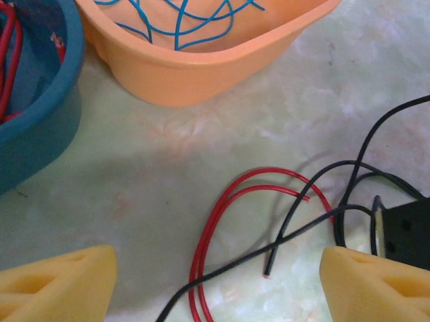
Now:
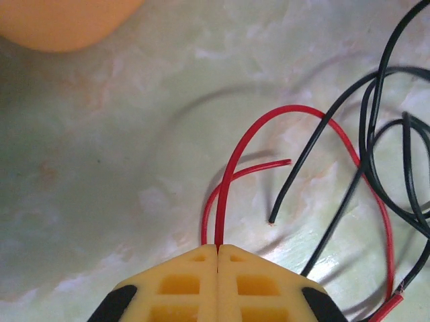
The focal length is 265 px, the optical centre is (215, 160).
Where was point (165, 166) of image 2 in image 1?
[224, 220]
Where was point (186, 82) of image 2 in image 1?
[250, 152]
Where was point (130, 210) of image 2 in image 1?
[186, 255]
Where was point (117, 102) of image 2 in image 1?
[193, 156]
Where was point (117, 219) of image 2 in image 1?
[173, 260]
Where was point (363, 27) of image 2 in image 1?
[382, 142]
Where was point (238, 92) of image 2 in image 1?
[289, 170]
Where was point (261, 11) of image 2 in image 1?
[312, 113]
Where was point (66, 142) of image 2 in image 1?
[143, 180]
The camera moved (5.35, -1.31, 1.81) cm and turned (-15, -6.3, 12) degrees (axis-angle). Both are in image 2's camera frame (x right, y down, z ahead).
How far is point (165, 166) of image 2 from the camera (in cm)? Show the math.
Match in image 1: (224, 220)
Lens distortion: small
Without the rotation = (224, 220) rotated by (15, 6.3, -12) degrees = (258, 144)
Disparity in x = 258 - 165 = 93 px
Pixels from centre = 258 - 215 = 43 px
Depth = (focal length · move right - pixels from centre · move ahead) / disparity = (265 · 5.35 - 43 · 1.81) / 93 = (1417.75 - 77.83) / 93 = 1339.92 / 93 = 14.4 cm
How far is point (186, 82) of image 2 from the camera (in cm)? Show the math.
Match in image 1: (250, 152)
Lens distortion: small
Without the rotation = (250, 152) rotated by (15, 6.3, -12) degrees = (272, 69)
Disparity in x = 272 - 186 = 86 px
Pixels from centre = 272 - 215 = 57 px
Depth = (focal length · move right - pixels from centre · move ahead) / disparity = (265 · 5.35 - 57 · 1.81) / 86 = (1417.75 - 103.17) / 86 = 1314.58 / 86 = 15.3 cm
